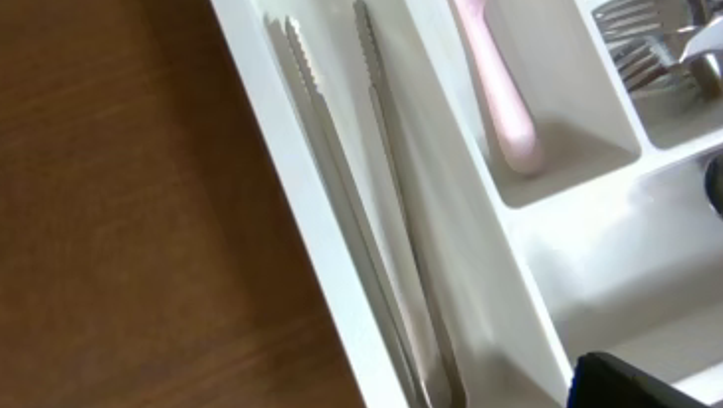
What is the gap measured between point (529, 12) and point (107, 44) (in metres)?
0.24

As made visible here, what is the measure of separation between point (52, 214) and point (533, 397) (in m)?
0.27

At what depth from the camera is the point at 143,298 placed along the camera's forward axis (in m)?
0.34

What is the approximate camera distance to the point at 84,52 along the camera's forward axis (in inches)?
13.42

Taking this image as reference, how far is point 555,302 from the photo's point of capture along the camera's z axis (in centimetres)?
37.3

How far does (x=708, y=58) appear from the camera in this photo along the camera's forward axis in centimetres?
40.1

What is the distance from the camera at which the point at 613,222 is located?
0.38 meters

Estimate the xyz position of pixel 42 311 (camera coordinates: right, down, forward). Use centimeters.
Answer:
(-17.0, 5.8, 32.6)

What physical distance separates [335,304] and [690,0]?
0.883ft

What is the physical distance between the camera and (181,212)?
13.51 inches

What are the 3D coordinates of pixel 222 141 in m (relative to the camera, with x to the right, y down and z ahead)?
(-0.078, -0.035, 0.350)

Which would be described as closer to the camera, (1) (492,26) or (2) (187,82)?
(2) (187,82)

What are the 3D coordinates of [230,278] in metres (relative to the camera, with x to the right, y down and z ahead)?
(-0.071, 0.040, 0.345)

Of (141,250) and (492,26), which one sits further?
(492,26)

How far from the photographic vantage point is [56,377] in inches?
12.79

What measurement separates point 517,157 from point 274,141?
0.14m

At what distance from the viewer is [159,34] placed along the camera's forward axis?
349 millimetres

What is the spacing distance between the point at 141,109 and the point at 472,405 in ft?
0.78

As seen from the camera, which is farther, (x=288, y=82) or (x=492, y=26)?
(x=492, y=26)

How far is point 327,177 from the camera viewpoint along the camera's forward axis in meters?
0.35

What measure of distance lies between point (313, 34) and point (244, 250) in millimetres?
127
